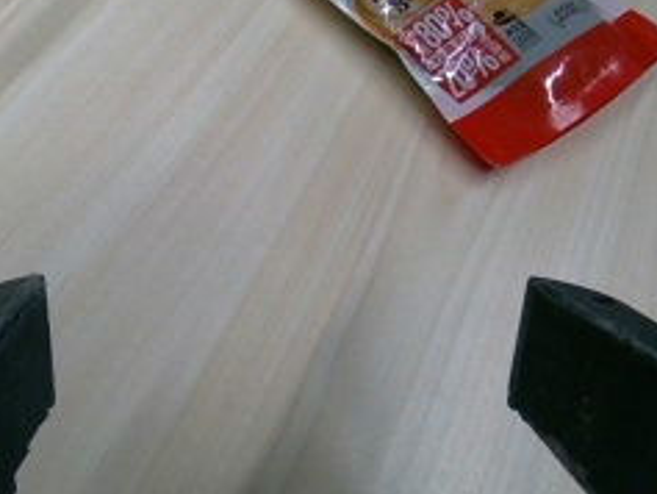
Prompt: What's the depth to the point at (220, 384)? Answer in a sentence.
Response: The point at (220, 384) sits about 134 millimetres away.

Prompt: Distance of the point at (358, 173) from the lens? Tell me briefly.
Response: Close to 172 millimetres.

Prompt: What's the range from the camera to the point at (503, 48)? Tell me briefly.
Response: Roughly 187 millimetres.

Prompt: please estimate depth for the point at (134, 34)
Answer in a sentence.
Response: The depth is 176 millimetres.

Prompt: If you measured from the camera, would the point at (95, 456) or the point at (42, 387) be closer? Answer in a sentence.
Response: That's the point at (42, 387).

